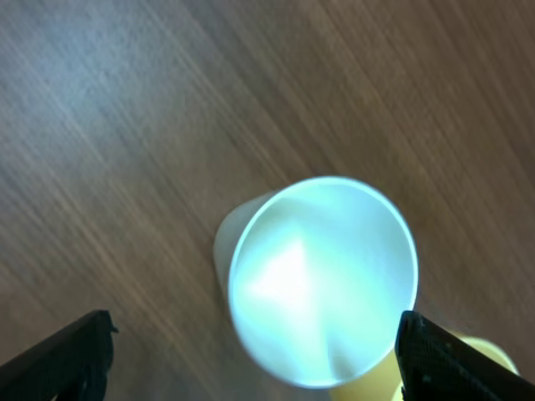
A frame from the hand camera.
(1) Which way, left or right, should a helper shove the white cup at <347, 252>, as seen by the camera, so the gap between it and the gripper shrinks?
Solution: left
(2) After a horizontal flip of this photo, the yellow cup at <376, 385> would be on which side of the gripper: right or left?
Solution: left
